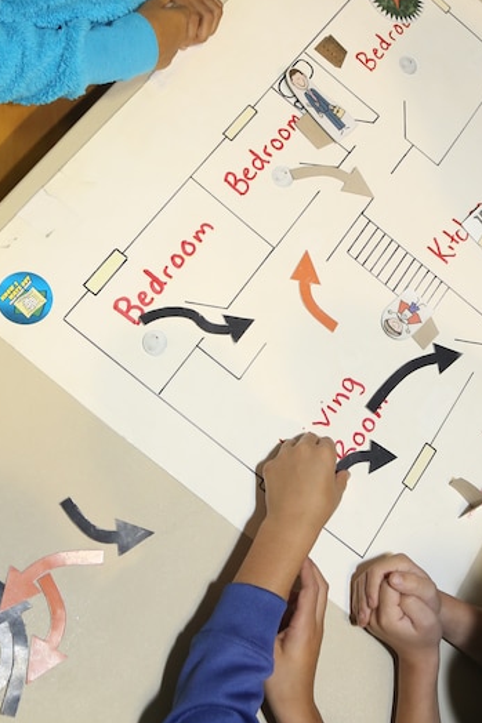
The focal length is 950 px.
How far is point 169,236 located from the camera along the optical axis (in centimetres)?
78

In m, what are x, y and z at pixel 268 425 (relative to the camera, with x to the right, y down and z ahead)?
(0.02, 0.05, 0.78)

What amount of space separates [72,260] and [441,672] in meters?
0.46

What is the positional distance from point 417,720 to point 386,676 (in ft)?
0.13

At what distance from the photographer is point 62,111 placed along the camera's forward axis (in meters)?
0.88

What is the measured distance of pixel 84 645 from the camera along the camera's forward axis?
27.9 inches

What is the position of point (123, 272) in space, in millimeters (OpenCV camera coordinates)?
(-92, -71, 757)

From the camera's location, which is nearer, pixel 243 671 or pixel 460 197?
pixel 243 671

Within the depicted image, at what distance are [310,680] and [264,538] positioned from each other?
0.12 m

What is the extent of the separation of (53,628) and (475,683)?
0.38m

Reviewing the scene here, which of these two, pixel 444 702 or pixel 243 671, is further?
pixel 444 702

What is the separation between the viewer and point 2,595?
0.69 m

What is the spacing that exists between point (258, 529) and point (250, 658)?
10 centimetres

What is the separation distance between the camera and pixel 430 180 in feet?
2.97

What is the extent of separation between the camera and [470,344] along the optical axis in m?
0.89

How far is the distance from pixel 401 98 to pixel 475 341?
0.82 ft

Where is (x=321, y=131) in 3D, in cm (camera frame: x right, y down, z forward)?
(7, -21, 86)

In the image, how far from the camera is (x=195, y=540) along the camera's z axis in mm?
754

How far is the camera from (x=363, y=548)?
805 millimetres

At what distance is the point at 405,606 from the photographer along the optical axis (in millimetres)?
774

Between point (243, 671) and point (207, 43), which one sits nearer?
point (243, 671)
